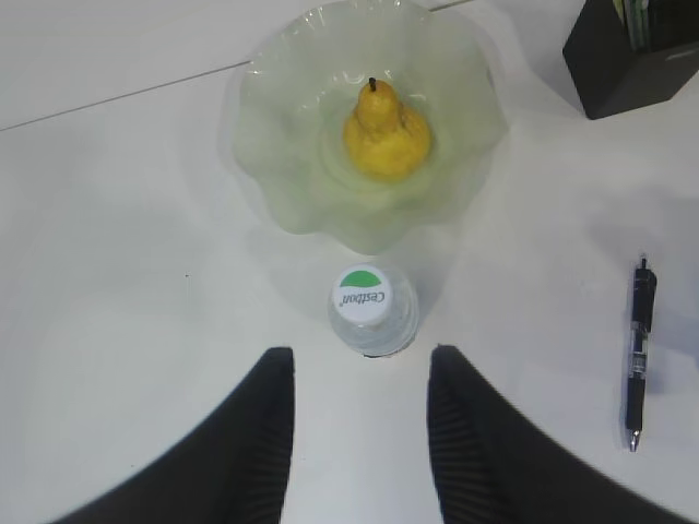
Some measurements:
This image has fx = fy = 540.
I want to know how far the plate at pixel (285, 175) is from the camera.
18.0 inches
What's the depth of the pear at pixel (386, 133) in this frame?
16.3 inches
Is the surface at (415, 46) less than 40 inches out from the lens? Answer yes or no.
yes
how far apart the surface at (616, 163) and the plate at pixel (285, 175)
11.0 inches
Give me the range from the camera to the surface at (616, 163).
18.1 inches
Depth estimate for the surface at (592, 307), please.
17.1 inches
